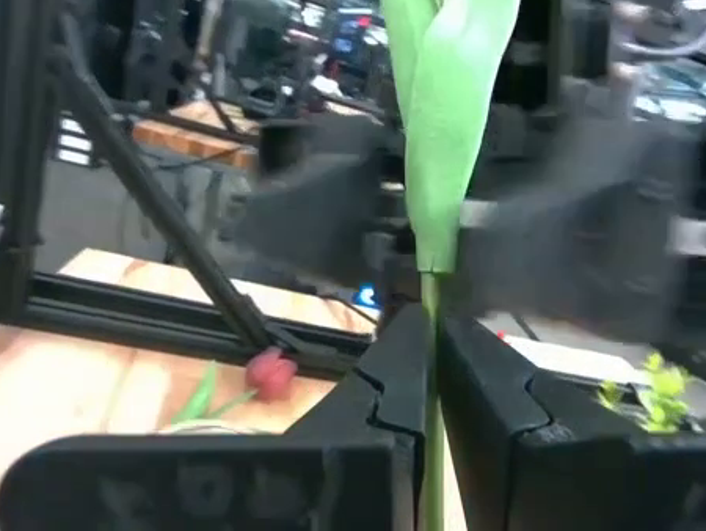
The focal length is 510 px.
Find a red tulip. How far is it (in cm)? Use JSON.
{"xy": [269, 376], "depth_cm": 43.2}
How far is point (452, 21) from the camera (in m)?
0.101
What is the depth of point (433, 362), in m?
0.093
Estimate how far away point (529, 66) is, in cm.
17.2
